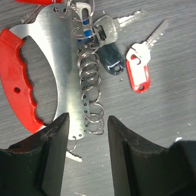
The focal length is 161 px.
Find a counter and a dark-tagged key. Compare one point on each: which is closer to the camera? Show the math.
Counter: at (188, 114), depth ≈ 20.9 cm
Dark-tagged key: at (110, 59), depth ≈ 16.4 cm
Compare the depths: 16.4 < 20.9
Closer to the camera: dark-tagged key
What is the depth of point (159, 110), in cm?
20.1
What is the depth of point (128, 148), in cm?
7.1
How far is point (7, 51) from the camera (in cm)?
14.8
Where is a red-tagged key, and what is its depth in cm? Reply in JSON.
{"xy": [139, 71], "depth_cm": 17.3}
